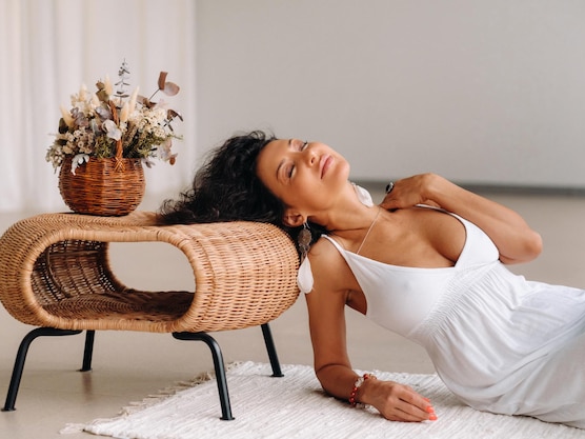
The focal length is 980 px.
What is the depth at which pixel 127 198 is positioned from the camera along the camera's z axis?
2.75m

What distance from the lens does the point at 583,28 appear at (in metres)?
9.01

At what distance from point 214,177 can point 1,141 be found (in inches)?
195

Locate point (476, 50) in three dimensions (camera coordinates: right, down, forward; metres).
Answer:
(1.75, -1.62, 9.35)

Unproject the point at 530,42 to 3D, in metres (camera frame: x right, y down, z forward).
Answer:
(2.23, -1.65, 9.17)

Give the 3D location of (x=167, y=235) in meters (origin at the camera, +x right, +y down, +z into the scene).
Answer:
(-0.29, 0.04, 2.28)

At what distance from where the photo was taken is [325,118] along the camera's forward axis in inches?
390

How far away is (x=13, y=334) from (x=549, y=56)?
691 cm

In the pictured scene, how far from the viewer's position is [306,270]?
2.49 meters

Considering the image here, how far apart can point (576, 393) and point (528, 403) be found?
125mm

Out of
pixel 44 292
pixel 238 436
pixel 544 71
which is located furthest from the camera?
pixel 544 71

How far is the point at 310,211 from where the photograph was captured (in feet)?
8.09

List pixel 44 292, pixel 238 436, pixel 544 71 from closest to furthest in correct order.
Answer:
pixel 238 436
pixel 44 292
pixel 544 71

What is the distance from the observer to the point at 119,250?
563 centimetres

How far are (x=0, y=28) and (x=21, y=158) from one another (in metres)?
0.95

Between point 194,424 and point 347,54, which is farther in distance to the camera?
point 347,54

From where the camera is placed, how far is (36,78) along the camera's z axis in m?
7.27

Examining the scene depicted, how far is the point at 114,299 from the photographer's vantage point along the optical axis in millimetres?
2775

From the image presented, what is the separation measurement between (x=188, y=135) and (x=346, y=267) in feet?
24.5

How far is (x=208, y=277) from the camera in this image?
2.28 meters

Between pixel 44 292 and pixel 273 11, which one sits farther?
pixel 273 11

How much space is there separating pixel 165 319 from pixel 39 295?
520 mm

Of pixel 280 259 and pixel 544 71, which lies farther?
pixel 544 71
